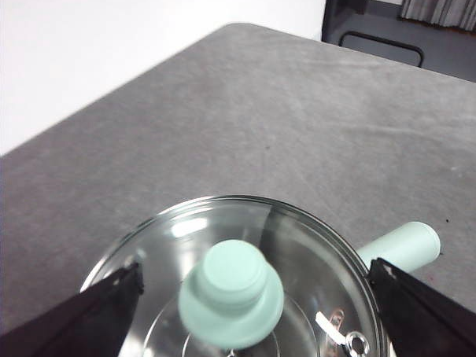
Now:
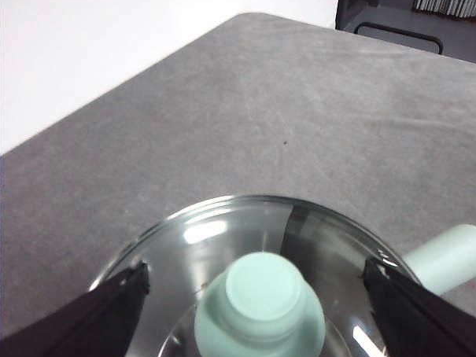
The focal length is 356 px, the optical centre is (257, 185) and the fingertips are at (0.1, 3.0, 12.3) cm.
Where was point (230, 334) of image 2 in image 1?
[207, 304]
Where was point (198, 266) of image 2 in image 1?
[184, 256]
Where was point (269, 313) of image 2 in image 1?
[237, 285]
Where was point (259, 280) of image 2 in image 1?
[230, 260]
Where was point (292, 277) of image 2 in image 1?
[255, 258]
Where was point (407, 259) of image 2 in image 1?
[363, 251]
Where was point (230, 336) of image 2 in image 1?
[207, 306]
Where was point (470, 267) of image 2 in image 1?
[415, 257]
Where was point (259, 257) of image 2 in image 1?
[230, 243]
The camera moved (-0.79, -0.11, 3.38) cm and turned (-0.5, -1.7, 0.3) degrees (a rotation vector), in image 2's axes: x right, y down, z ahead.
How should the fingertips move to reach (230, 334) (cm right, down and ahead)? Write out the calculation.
In image 1: (207, 304)
Lens distortion: small
With the camera's turn undone = (207, 304) rotated by (0.5, 1.7, -0.3) degrees = (218, 300)
Shift in y = 300 - 334 = -34 px
Pixels from centre = 300 - 185 = 115 px
Depth = (focal length · move down - pixels from centre · move ahead) / shift = (356 · (-0.11) - 115 · 3.38) / (-34) = (-39.16 - 388.7) / (-34) = -427.86 / (-34) = 12.6 cm
Right of the camera = (x - centre x) · depth / focal length = (230 - 257) · 12.6 / 356 = -1.0 cm
Down from the camera = (y - centre y) · depth / focal length = (334 - 185) · 12.6 / 356 = 5.3 cm
Offset = (right, down, depth) - fingertips = (-1.0, 5.3, 12.6) - (0.1, 3.0, 12.3) = (-1.1, 2.3, 0.3) cm
If I closed now, would that point be between the fingertips? no
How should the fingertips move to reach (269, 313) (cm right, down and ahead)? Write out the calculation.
In image 1: (237, 285)
Lens distortion: small
With the camera's turn undone = (237, 285) rotated by (0.5, 1.7, -0.3) degrees = (248, 282)
Shift in y = 282 - 313 = -31 px
Pixels from centre = 282 - 185 = 97 px
Depth = (focal length · move down - pixels from centre · move ahead) / shift = (356 · (-0.11) - 97 · 3.38) / (-31) = (-39.16 - 327.86) / (-31) = -367.02 / (-31) = 11.8 cm
Right of the camera = (x - centre x) · depth / focal length = (269 - 257) · 11.8 / 356 = 0.4 cm
Down from the camera = (y - centre y) · depth / focal length = (313 - 185) · 11.8 / 356 = 4.2 cm
Offset = (right, down, depth) - fingertips = (0.4, 4.2, 11.8) - (0.1, 3.0, 12.3) = (0.3, 1.2, -0.5) cm
If I closed now, would that point be between the fingertips? maybe
